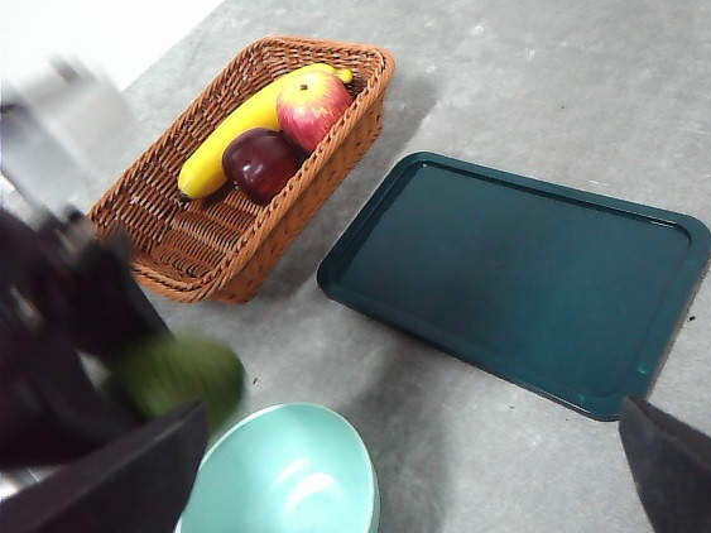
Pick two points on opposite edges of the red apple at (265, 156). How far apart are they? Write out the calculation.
True size ≈ 5.8 cm
Edge pixels: (237, 185), (283, 138)
Apparent size = sqrt((283 - 237)^2 + (185 - 138)^2) = 66 px
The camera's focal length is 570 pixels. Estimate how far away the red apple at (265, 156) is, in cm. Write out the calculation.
Distance = focal length * true size / apparent size = 570 * 5.8 / 66 = 50.1 cm
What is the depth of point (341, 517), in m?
0.356
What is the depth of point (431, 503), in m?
0.350
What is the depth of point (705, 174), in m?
0.426
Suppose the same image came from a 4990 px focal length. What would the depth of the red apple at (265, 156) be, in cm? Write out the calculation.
Distance = focal length * true size / apparent size = 4990 * 5.8 / 66 = 438.5 cm
